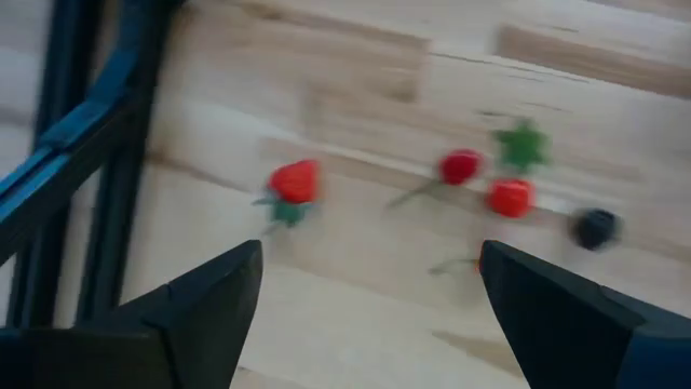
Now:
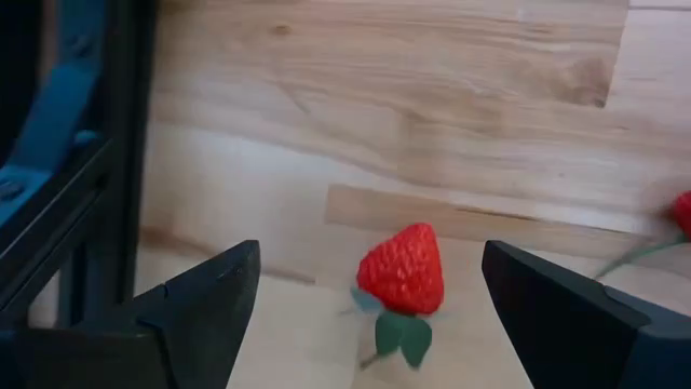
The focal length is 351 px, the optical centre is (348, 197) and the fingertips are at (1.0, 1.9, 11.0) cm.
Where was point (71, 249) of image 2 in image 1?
[111, 154]
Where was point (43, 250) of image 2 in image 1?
[96, 152]
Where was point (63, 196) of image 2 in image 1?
[109, 124]
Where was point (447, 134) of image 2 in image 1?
[330, 113]
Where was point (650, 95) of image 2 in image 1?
[437, 101]
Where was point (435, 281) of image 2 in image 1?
[311, 188]
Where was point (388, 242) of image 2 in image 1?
[289, 167]
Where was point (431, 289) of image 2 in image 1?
[308, 191]
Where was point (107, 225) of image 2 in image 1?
[130, 145]
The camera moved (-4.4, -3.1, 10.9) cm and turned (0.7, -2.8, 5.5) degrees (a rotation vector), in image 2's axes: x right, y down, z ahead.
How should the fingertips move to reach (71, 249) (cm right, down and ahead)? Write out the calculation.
Same point in image 1: (111, 154)
Lens distortion: small
With the camera's turn undone = (111, 154) rotated by (-0.7, 2.8, -5.5) degrees = (133, 181)
Disparity in y = 181 - 249 = -68 px
Pixels from centre = 181 - 197 = -16 px
Depth = (focal length × move down - pixels from centre × move ahead) / disparity = (351 × (-3.1) - (-16) × 10.9) / (-68) = (-1088.1 - (-174.4)) / (-68) = -913.7 / (-68) = 13.4 cm
Right of the camera = (x - centre x) × depth / focal length = (71 - 348) × 13.4 / 351 = -10.6 cm
Down from the camera = (y - centre y) × depth / focal length = (249 - 197) × 13.4 / 351 = 2.0 cm
From the fingertips = (right, down, depth) - fingertips = (-10.6, 2.0, 13.4) - (1.0, 1.9, 11.0) = (-11.6, 0.1, 2.4) cm
Is that point where the fingertips would close? no
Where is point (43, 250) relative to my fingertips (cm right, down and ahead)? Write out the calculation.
Same point in image 1: (96, 152)
Lens distortion: small
With the camera's turn undone = (96, 152) rotated by (-0.7, 2.8, -5.5) degrees = (119, 180)
Disparity in x = 119 - 43 = 76 px
Pixels from centre = 119 - 348 = -229 px
Depth = (focal length × move right - pixels from centre × move ahead) / disparity = (351 × (-4.4) - (-229) × 10.9) / 76 = (-1544.4 - (-2496.1)) / 76 = 951.7 / 76 = 12.5 cm
Right of the camera ≈ -11.0 cm
Down from the camera ≈ 1.9 cm
From the fingertips = (right, down, depth) - fingertips = (-11.0, 1.9, 12.5) - (1.0, 1.9, 11.0) = (-12.0, 0.0, 1.5) cm
Is that point where the fingertips would close? no
